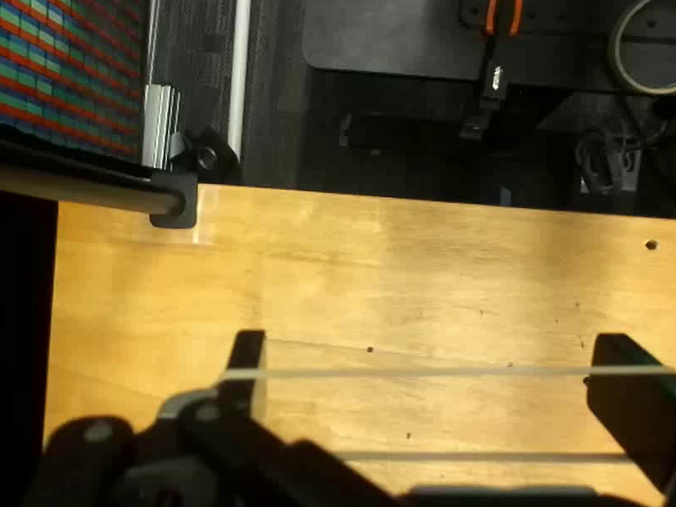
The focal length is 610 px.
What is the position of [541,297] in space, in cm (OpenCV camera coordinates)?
(18.4, 4.0, 56.3)

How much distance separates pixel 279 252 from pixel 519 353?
0.242 m

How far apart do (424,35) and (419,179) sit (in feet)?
2.677

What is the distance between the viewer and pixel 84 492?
8.9cm

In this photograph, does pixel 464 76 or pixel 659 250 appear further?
pixel 464 76

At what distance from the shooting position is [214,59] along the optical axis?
1476 millimetres

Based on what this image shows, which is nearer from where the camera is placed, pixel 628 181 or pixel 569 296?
pixel 569 296

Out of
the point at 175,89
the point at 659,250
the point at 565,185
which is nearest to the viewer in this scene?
the point at 659,250

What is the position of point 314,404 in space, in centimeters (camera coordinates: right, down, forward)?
(-2.3, 14.6, 58.8)

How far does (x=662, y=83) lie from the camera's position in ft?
1.870

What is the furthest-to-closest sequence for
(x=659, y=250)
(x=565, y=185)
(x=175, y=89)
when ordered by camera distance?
(x=175, y=89) → (x=565, y=185) → (x=659, y=250)

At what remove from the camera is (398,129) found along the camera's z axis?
141.7 cm

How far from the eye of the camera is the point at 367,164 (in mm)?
1439

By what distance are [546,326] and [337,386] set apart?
0.657 feet

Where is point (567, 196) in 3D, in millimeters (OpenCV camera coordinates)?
(500, -124, 1362)

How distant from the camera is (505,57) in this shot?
1.950 ft

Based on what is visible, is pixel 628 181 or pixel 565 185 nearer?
pixel 628 181

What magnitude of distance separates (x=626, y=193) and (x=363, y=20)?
86.1cm

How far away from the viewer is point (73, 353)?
619 mm

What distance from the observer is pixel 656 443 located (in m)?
0.131

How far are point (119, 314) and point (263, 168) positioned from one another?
35.54 inches

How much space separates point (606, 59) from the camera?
0.581 metres
